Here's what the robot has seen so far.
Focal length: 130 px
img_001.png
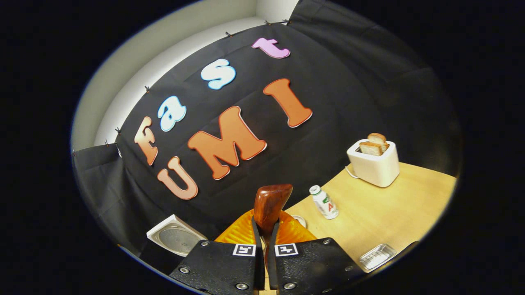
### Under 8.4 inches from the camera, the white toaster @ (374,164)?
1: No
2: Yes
1

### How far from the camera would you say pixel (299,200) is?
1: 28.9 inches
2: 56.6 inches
1

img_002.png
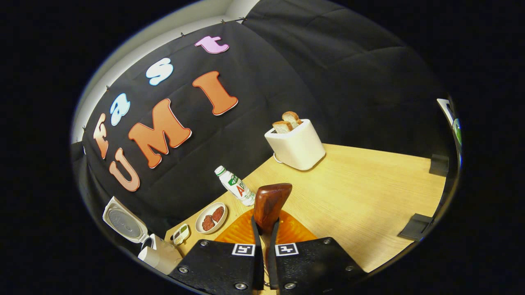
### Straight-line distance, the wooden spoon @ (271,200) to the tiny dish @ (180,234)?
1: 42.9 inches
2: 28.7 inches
2

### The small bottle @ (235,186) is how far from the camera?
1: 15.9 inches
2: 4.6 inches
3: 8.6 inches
1

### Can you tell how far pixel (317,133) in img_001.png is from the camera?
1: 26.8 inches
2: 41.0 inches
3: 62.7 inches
1

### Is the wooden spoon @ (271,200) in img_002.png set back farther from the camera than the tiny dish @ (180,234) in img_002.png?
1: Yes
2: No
2

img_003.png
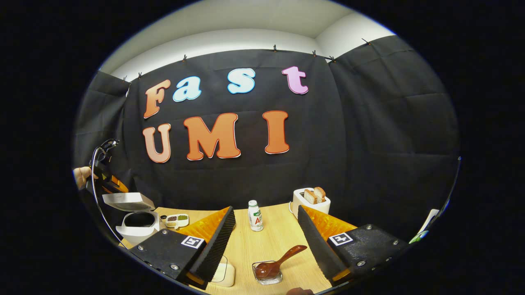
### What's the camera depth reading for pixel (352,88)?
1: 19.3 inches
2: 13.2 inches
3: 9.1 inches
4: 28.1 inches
4

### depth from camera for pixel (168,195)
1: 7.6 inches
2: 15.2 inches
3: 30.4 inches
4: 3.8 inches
3

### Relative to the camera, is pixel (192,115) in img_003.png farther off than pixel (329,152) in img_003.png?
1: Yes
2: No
2

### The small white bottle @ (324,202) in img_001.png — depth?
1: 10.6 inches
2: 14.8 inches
2

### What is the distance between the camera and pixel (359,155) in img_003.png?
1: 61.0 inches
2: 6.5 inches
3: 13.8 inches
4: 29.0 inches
4

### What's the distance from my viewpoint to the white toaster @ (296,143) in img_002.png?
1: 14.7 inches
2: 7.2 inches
1

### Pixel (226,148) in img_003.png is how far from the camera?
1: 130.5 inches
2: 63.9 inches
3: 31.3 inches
3

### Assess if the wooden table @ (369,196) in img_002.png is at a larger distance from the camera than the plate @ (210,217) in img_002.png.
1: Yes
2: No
2

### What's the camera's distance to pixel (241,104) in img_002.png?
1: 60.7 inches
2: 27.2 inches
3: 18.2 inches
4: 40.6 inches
2

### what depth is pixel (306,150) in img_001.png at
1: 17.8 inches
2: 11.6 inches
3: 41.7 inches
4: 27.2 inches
4

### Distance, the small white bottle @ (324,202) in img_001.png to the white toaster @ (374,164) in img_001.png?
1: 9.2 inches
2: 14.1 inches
1

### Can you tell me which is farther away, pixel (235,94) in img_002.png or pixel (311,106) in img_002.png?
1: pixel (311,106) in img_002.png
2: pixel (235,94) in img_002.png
1

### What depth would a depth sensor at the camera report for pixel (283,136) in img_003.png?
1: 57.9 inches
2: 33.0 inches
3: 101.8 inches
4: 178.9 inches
2

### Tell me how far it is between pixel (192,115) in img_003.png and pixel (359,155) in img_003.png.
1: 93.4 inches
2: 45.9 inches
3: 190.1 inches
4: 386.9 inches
2

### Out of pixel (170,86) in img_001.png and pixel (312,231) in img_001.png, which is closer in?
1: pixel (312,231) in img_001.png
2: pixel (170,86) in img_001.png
1

